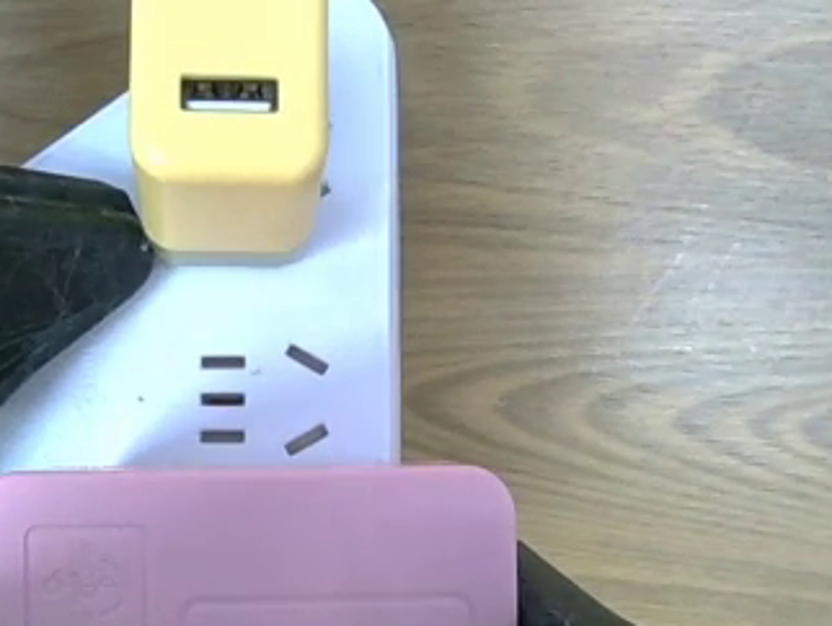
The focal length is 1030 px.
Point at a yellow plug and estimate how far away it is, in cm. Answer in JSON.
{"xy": [228, 58], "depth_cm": 13.1}
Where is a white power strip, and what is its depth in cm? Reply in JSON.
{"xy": [233, 363], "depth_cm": 16.9}
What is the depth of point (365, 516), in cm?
10.9
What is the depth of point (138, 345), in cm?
16.8
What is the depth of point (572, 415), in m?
0.233
